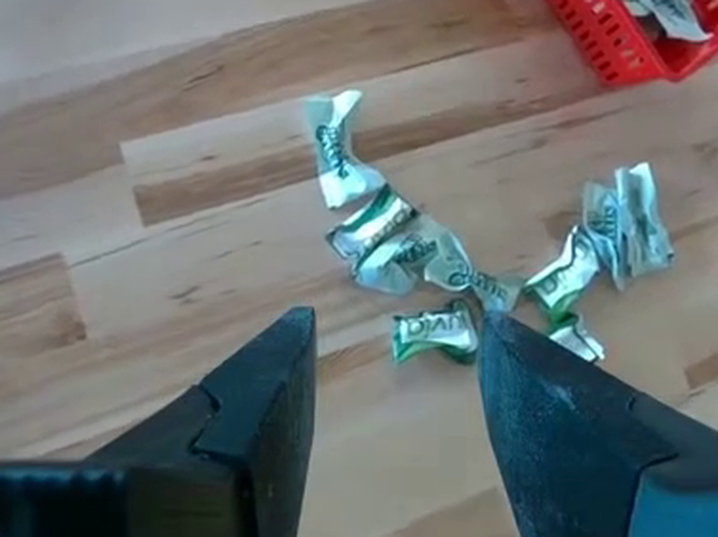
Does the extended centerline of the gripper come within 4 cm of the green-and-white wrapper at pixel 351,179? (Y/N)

Y.

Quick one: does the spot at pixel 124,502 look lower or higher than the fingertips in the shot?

Lower.

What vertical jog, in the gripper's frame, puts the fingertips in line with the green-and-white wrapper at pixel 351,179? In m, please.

down 0.027

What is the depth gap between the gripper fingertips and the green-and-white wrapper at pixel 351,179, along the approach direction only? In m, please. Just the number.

0.215

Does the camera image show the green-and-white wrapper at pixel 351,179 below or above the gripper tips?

Above.

